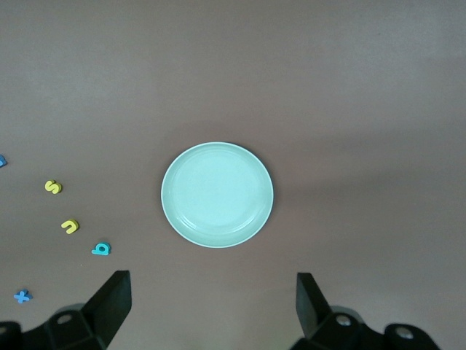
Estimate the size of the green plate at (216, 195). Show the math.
Physical span ≈ 19.9 cm
Edges: (161, 195), (273, 195)
Span in the image = 273 − 161 = 112 px
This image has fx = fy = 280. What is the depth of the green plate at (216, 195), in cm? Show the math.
Distance from the camera = focal length × physical span / span in the image = 280 × 19.9 / 112 = 49.8 cm
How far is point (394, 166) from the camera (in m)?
0.516
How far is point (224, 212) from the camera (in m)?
0.530
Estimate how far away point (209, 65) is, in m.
0.465
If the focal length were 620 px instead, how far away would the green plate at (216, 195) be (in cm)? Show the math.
Distance from the camera = focal length × physical span / span in the image = 620 × 19.9 / 112 = 110.2 cm
